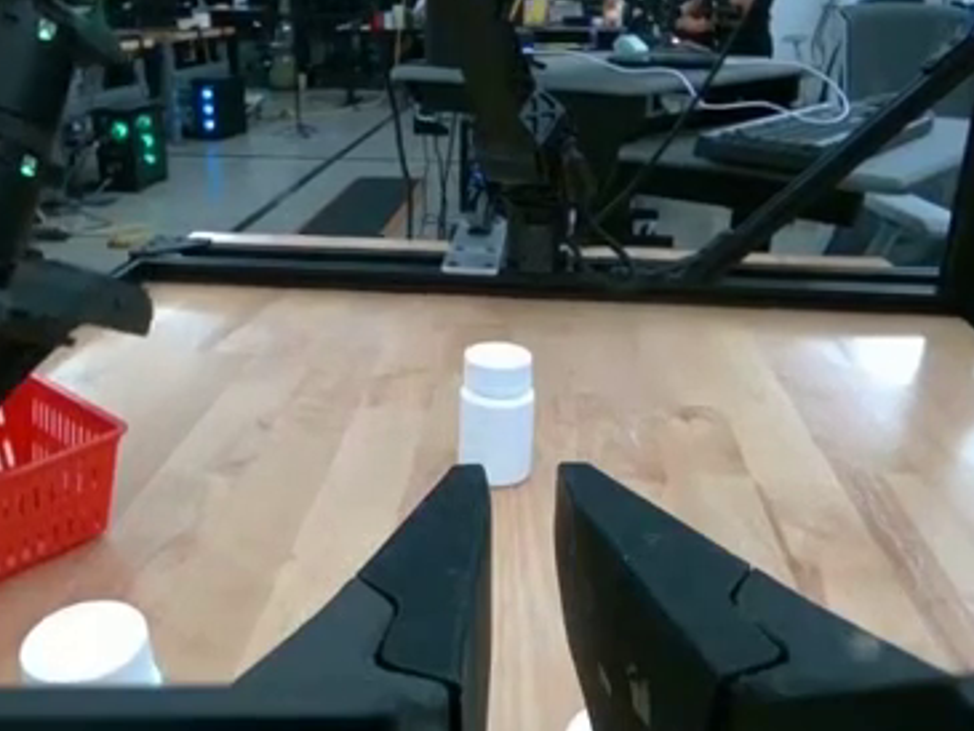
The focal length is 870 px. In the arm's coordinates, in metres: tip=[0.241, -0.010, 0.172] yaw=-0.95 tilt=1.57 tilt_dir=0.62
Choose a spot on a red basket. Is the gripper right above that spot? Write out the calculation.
Red basket: at (28, 508)
Going straight down, the gripper lands: below the image
Gap right in the image ≈ -0.193 m
Gap up in the image ≈ 0.245 m
Image right, in the arm's axes = (cos(yaw), sin(yaw)) = (cos(-0.95), sin(-0.95)) = (0.582, -0.813)
Image up, in the arm's axes = (-sin(yaw), cos(yaw)) = (0.813, 0.582)
Move = gap right · image right + gap up · image up = -0.193 · (0.582, -0.813) + 0.245 · (0.813, 0.582) = (0.087, 0.299) m
New position = tip + move = (0.241, -0.010) + (0.087, 0.299) = (0.328, 0.289) m
Length of the move = √(0.087² + 0.299²) = 0.311 m
Lined up (within 0.02 m)? 0.311 ≥ 0.02, so no
